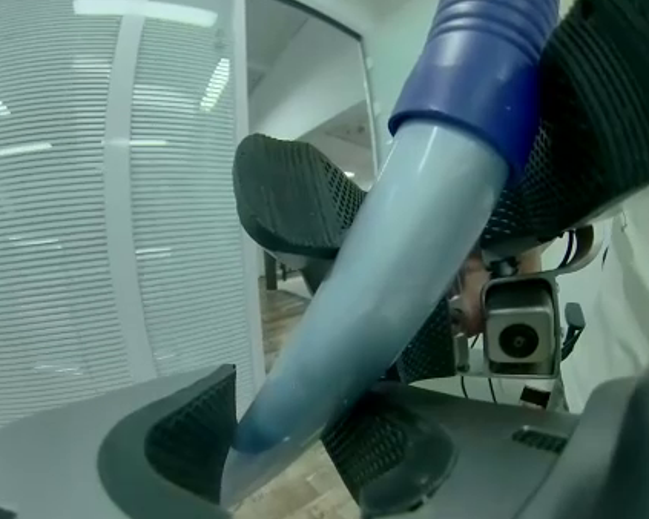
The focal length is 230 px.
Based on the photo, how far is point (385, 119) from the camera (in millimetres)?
1353

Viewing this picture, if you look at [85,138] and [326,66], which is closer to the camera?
[85,138]

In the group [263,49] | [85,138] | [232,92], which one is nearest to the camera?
[85,138]

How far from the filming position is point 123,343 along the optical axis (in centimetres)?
58.3

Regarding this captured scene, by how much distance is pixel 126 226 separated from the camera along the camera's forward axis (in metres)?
0.572

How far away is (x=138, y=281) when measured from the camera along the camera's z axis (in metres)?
0.614

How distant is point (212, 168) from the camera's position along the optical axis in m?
0.755

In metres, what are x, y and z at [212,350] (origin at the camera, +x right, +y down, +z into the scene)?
(-0.429, 0.369, 0.811)

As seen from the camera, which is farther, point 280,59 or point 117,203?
point 280,59

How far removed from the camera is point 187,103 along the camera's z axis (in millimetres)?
658

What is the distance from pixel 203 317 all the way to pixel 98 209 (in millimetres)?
531

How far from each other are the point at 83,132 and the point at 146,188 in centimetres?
29.5

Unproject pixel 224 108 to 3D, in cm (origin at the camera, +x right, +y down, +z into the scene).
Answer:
(-37.0, -60.4, 75.6)

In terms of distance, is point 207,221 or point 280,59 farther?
point 280,59

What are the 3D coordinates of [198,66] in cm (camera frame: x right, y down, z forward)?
(-45.5, -76.8, 65.8)

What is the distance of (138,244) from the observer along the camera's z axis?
60.8cm

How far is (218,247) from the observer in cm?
80.2

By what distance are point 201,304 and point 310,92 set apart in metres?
2.744

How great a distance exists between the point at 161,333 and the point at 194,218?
0.439m

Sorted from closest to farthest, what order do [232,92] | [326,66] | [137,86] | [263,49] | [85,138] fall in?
[85,138] < [137,86] < [232,92] < [326,66] < [263,49]

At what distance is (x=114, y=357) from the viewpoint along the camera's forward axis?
56.1 centimetres

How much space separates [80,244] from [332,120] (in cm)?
257.0

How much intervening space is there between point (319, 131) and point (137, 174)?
8.503ft
